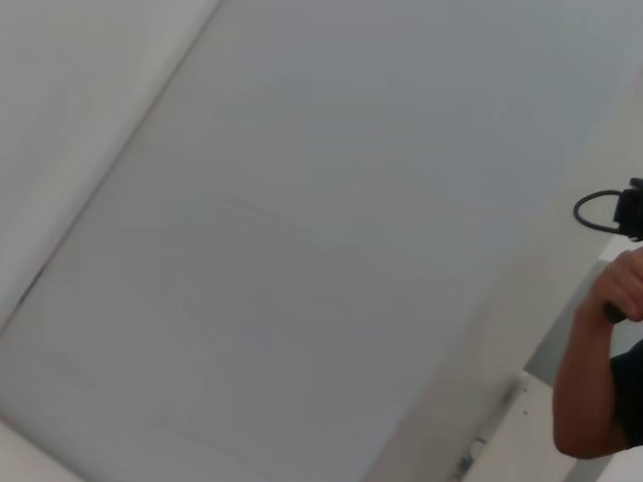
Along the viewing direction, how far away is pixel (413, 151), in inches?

27.4

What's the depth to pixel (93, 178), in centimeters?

70.6

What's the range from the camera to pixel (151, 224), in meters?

0.712

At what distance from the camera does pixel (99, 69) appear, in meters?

0.594

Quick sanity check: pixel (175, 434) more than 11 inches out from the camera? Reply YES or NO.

YES

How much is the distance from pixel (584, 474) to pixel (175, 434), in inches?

48.0

